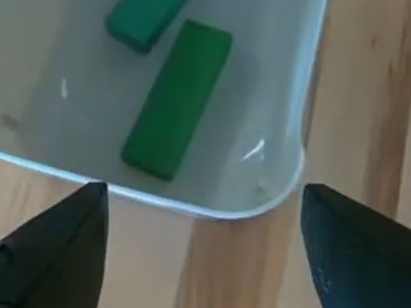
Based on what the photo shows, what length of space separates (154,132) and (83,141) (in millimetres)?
38

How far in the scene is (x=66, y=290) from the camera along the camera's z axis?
0.075 meters

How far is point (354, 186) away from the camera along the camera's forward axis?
9.34 inches

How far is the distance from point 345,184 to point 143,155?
9.5 cm

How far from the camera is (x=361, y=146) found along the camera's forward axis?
24.2cm

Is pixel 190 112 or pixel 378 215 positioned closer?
pixel 378 215

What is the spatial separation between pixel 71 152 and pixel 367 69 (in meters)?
0.152

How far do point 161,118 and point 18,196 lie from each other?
0.079 meters

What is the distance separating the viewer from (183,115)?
0.231 m

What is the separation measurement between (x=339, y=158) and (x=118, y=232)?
0.109 m

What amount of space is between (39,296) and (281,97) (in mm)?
196

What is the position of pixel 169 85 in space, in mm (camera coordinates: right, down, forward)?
(-17, -33, 234)

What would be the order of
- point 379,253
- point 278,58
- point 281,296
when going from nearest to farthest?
point 379,253 → point 281,296 → point 278,58

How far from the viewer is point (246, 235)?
23.2 cm

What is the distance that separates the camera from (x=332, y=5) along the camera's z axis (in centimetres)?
26.0

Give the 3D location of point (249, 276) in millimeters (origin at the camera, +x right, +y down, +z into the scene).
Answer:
(19, 54, 228)

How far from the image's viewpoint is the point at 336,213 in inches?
3.70

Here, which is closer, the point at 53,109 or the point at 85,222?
the point at 85,222

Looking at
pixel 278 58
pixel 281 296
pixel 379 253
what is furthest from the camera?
pixel 278 58

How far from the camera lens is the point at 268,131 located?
24.1cm

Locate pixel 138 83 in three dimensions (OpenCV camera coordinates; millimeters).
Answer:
(-34, -36, 247)

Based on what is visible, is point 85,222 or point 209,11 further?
point 209,11

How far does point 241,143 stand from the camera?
0.239 meters
